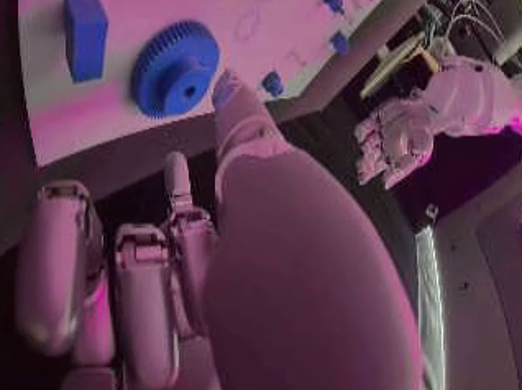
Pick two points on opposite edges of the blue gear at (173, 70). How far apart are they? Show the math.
Actual span ≈ 5.5 cm
Edge pixels: (139, 105), (211, 33)
Apparent span = √((211 − 139)² + (105 − 33)²) = 102 px
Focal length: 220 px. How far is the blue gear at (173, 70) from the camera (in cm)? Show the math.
Distance from the camera = focal length × actual span / apparent span = 220 × 5.5 / 102 = 11.9 cm
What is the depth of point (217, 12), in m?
0.121
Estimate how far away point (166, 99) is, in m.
0.119
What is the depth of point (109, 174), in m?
0.203
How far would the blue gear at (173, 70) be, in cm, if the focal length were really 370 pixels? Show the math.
Distance from the camera = focal length × actual span / apparent span = 370 × 5.5 / 102 = 20.0 cm
